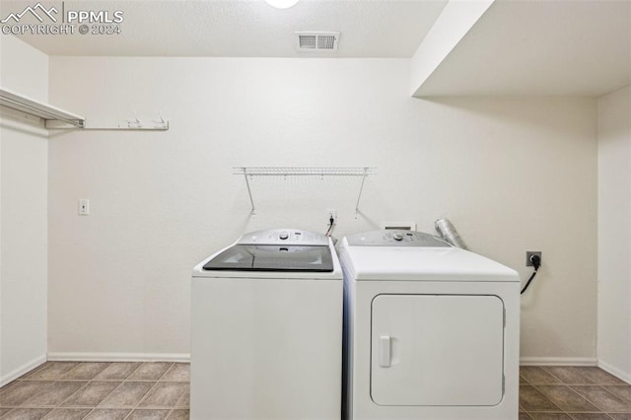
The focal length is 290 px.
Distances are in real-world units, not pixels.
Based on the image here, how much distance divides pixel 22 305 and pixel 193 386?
168 centimetres

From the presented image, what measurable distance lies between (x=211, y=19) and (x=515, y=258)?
2.70 metres

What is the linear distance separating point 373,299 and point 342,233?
3.27ft

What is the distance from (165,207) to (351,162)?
58.1 inches

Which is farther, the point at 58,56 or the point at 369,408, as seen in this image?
the point at 58,56

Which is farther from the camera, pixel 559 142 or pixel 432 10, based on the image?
pixel 559 142

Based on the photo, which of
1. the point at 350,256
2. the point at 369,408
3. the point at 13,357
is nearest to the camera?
the point at 369,408

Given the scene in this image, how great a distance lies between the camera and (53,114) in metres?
2.00

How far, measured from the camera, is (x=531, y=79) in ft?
6.27

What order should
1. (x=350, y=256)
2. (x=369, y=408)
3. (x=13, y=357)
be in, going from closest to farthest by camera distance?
(x=369, y=408), (x=350, y=256), (x=13, y=357)

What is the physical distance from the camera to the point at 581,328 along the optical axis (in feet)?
7.23

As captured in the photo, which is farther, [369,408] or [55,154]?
[55,154]

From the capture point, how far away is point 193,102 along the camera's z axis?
87.9 inches

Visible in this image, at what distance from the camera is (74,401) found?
5.74ft

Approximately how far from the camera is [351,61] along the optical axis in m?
2.22

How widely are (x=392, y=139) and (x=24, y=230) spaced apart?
2.76 meters

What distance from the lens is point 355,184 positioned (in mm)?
2232

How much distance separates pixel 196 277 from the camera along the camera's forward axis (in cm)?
135

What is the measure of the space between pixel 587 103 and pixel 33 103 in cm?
382

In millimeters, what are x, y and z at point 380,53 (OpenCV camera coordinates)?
(481, -1165, 2158)

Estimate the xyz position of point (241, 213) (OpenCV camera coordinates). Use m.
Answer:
(-0.58, 0.03, 2.24)

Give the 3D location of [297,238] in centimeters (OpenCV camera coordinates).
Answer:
(-13, 20, 206)

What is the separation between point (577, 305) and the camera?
2205 millimetres
